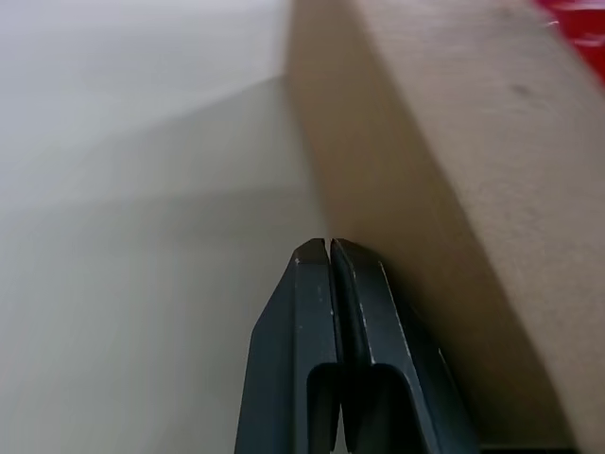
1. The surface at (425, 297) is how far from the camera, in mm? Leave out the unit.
69
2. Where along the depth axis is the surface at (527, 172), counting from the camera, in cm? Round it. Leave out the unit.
7
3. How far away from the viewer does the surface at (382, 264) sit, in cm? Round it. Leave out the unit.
8
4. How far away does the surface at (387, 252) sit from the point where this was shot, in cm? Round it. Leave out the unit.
8
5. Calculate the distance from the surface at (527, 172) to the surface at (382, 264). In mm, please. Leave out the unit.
33
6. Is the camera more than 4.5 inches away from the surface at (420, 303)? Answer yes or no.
No.
